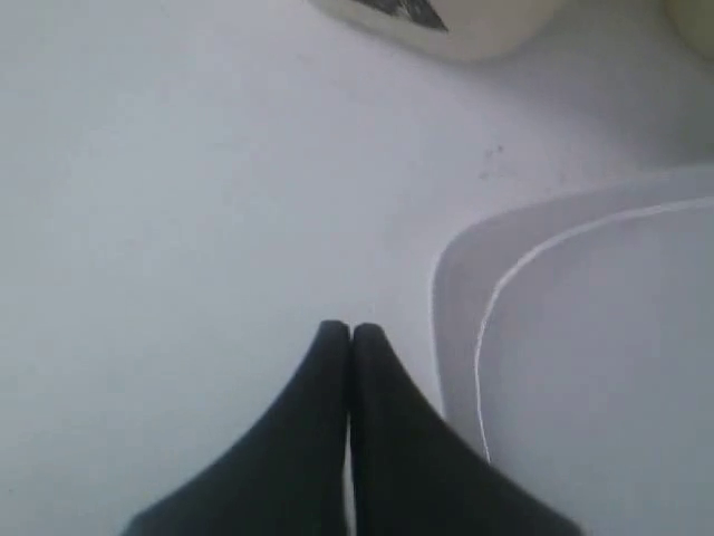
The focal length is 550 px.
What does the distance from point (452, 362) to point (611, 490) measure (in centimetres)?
9.1

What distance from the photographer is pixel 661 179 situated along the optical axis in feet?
0.949

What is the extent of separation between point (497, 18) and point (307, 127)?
0.116 m

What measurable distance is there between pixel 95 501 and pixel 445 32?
0.291m

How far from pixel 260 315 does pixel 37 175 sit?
0.465 ft

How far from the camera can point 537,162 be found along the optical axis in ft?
0.965

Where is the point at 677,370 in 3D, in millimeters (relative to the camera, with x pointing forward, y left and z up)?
(267, -155, -60)

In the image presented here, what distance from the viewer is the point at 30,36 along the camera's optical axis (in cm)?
31.1

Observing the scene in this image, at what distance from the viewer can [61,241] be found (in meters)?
0.286

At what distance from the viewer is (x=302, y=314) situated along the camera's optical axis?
0.277 metres

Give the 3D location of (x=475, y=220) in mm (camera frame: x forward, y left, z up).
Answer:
(287, -63, 13)

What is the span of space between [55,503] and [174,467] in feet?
0.187

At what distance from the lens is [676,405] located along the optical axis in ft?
0.866

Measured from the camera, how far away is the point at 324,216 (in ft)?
0.943

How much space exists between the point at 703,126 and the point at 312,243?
218 mm

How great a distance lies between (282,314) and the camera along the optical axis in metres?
0.277

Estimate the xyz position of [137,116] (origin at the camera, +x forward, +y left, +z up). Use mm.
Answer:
(300, 118, 70)

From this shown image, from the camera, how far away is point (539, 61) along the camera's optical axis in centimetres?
30.7
